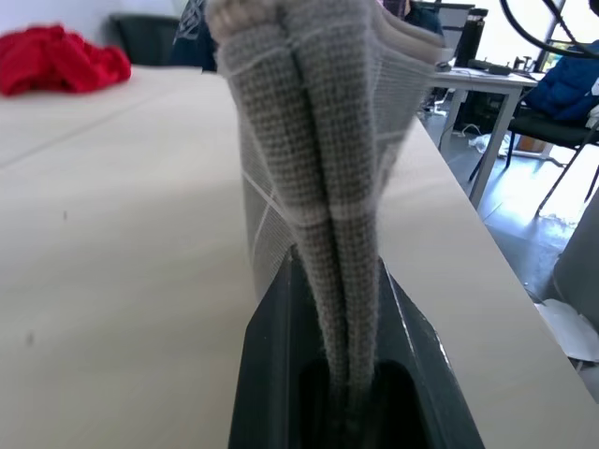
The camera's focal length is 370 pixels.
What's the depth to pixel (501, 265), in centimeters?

~20.8cm

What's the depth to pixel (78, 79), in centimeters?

~48.4cm

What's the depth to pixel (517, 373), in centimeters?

~14.1cm

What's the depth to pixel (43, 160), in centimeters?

~29.6cm

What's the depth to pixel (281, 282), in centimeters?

~7.4cm

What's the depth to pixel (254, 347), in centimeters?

~6.2cm

